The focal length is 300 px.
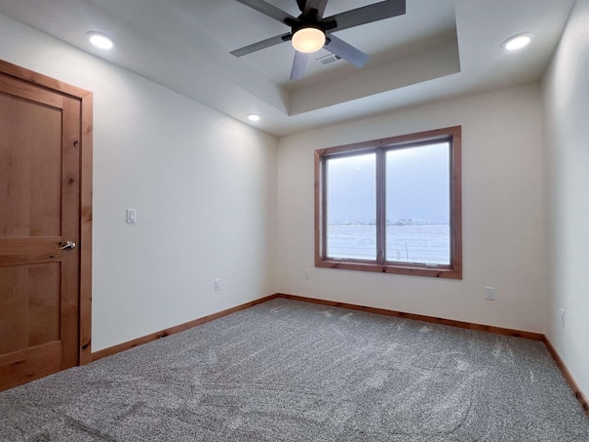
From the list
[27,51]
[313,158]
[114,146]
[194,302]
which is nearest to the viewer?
[27,51]

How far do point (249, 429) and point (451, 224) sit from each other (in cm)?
289

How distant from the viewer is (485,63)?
2.61 m

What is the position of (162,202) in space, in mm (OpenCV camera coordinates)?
(-1300, -181, 2916)

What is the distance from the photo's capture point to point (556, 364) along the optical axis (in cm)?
232

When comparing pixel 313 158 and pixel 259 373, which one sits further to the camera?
pixel 313 158

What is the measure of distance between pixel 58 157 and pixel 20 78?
0.54m

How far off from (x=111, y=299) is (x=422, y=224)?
10.8 feet

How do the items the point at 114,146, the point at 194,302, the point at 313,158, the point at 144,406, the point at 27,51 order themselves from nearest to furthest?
the point at 144,406, the point at 27,51, the point at 114,146, the point at 194,302, the point at 313,158

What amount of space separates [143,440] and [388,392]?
1.43 m

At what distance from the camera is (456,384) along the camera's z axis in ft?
6.67

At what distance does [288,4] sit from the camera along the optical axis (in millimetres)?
2333

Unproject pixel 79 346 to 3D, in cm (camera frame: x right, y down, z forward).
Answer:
(-166, 97, 226)

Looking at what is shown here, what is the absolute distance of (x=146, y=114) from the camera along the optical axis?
280cm

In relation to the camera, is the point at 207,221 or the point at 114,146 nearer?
the point at 114,146

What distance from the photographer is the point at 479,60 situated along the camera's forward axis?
8.35ft

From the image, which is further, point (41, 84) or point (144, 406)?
point (41, 84)

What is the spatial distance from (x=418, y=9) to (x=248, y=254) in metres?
3.07

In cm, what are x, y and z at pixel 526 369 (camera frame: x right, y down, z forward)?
(171, 110, 224)

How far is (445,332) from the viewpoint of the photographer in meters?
3.06

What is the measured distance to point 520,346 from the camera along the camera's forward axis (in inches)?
105

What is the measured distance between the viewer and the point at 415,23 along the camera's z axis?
254 centimetres

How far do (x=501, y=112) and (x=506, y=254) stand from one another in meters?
1.42
